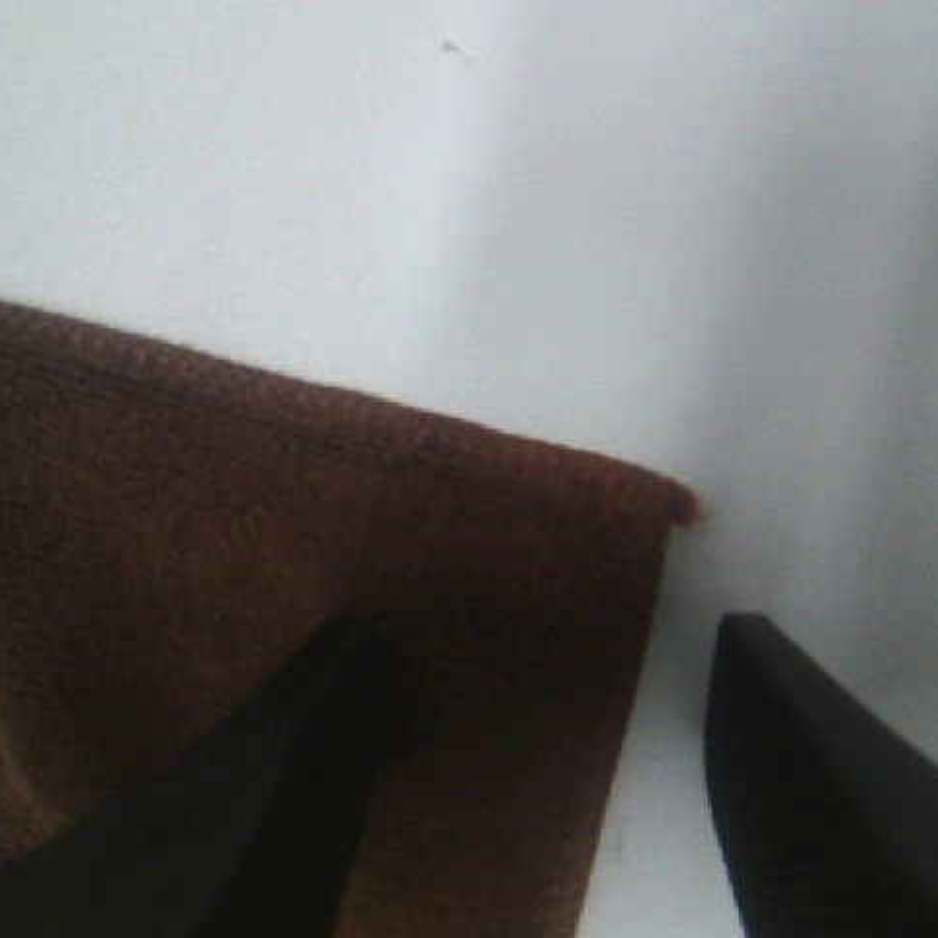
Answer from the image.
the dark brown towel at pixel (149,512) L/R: left
